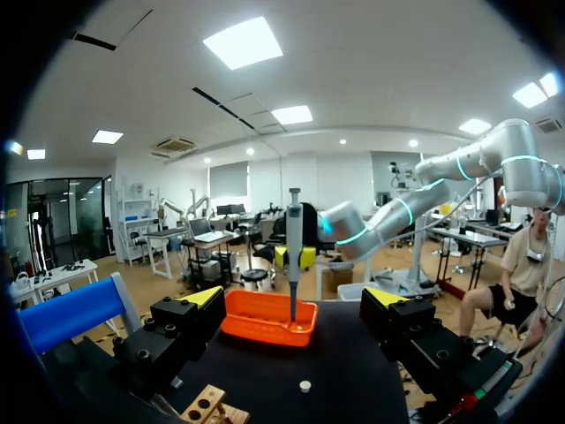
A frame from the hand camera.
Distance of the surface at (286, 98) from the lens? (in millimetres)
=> 2278 mm from the camera.
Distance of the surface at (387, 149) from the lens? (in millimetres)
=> 4452 mm from the camera.
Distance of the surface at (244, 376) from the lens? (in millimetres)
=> 306 mm from the camera.
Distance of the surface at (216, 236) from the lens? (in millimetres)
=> 2230 mm from the camera.
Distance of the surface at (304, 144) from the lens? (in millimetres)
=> 4341 mm from the camera.
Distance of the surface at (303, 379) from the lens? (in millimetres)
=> 304 mm from the camera.
